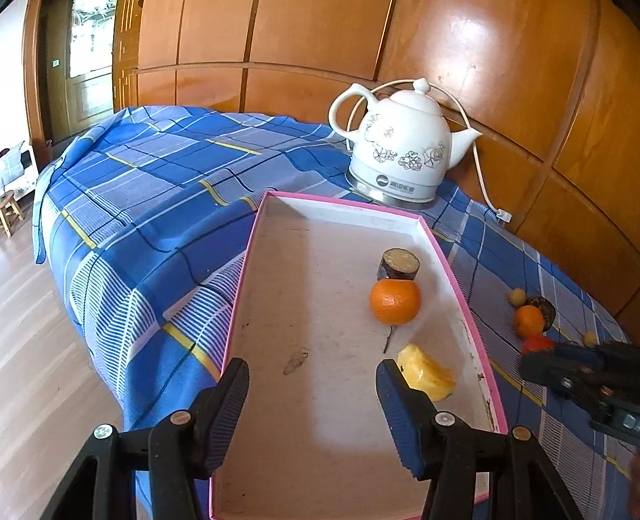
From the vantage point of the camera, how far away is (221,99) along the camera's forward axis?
715 mm

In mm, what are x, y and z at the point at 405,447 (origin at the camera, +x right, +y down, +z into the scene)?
(27, 56, 67)

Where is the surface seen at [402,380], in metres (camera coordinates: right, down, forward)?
(0.031, 0.044, 0.093)

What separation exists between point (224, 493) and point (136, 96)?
4.859 ft

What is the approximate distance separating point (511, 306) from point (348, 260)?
216mm

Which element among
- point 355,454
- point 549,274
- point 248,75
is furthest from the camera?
point 248,75

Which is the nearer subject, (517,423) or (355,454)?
(355,454)

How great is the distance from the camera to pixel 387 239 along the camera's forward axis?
311 millimetres

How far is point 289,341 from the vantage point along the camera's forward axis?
190 millimetres

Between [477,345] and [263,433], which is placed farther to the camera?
[477,345]

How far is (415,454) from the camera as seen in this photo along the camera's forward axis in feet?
0.20

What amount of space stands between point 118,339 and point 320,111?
2.051 ft

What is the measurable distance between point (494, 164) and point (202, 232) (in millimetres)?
520

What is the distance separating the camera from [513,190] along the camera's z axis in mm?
439

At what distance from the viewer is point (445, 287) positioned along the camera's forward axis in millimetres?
245

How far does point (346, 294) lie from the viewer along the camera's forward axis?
235 millimetres

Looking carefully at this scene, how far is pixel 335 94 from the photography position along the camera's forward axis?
555mm

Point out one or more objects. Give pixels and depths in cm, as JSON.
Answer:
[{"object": "pink-edged tray", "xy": [242, 293], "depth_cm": 19.0}, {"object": "dark cut cylinder", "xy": [398, 264], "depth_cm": 24.0}, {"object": "yellow wedge", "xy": [428, 373], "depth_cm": 15.7}]
